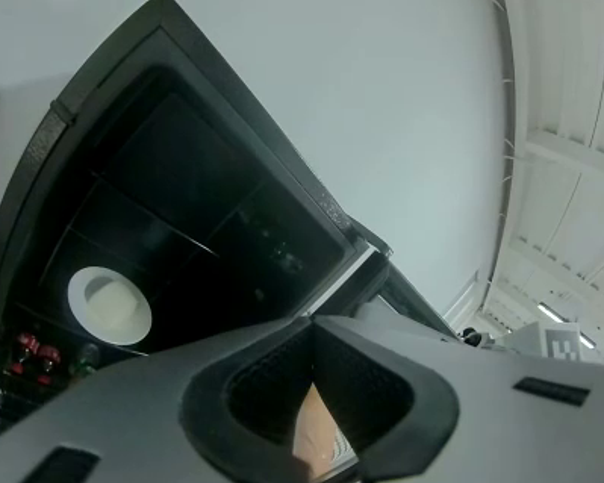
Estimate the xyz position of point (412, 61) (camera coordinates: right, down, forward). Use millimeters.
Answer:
(447, -720, 689)

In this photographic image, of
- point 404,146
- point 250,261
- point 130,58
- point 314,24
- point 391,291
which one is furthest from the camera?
point 404,146

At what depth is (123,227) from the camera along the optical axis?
0.430m

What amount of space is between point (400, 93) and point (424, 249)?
3.646ft

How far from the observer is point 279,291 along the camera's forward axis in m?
0.358

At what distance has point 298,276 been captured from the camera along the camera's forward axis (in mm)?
345

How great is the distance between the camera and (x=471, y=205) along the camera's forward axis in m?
1.616

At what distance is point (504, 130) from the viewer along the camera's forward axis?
54.06 inches

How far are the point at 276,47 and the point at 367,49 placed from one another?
1.111 feet

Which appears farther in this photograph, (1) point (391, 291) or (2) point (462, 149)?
(2) point (462, 149)

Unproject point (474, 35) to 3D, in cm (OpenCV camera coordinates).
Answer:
(94.5, -109.5, 74.0)

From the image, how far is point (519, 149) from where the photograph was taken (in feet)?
4.712

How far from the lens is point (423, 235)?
55.27 inches

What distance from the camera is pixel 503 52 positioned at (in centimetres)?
90.8

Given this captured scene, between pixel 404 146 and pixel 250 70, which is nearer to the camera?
pixel 250 70

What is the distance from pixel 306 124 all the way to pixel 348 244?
51.2cm

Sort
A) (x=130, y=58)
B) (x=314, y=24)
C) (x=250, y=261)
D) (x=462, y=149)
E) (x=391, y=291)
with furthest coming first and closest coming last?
(x=462, y=149)
(x=314, y=24)
(x=250, y=261)
(x=391, y=291)
(x=130, y=58)

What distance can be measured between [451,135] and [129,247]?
1499 mm

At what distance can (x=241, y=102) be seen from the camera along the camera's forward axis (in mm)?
157

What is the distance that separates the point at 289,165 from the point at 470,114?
149.2 centimetres

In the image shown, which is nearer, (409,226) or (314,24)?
(314,24)

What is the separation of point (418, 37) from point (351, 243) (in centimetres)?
96.8

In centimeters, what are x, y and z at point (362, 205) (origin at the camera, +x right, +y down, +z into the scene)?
(26.8, -15.8, 97.8)
